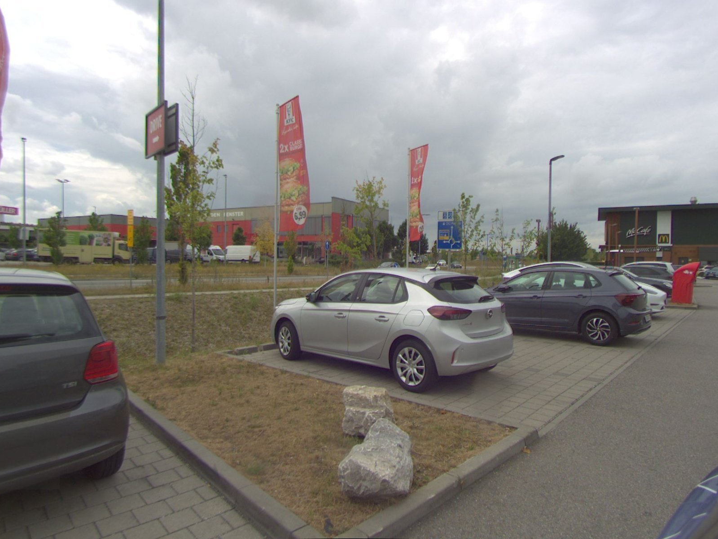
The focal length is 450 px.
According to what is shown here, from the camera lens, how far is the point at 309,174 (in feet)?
46.0

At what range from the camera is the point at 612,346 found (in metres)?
8.18

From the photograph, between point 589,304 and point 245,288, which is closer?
point 589,304

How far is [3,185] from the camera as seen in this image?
27.4 ft

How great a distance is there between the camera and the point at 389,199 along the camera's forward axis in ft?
55.4

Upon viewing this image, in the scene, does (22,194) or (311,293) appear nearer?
(311,293)

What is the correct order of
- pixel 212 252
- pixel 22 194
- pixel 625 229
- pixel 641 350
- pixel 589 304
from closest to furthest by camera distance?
1. pixel 641 350
2. pixel 589 304
3. pixel 22 194
4. pixel 212 252
5. pixel 625 229

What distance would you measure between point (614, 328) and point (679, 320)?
5248 mm

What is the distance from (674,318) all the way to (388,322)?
10.5 metres

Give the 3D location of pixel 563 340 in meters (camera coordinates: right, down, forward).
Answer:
(3.99, 1.33, 8.76)

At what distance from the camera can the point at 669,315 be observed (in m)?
12.8

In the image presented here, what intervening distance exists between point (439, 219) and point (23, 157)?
36.6 m

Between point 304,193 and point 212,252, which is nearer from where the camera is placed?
point 304,193

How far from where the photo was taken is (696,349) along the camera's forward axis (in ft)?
25.8

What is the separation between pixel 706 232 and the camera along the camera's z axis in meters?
60.7

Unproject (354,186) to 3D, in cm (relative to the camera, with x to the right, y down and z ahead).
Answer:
(-19, -293, 1633)

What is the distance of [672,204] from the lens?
60978 millimetres

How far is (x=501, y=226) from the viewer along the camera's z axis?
27882mm

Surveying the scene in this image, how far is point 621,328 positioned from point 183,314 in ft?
40.0

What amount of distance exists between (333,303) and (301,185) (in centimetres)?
832

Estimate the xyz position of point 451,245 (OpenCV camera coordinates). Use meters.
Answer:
(8.46, -2.15, 41.13)

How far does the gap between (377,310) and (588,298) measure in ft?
16.6

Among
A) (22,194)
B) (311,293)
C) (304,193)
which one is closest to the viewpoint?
(311,293)
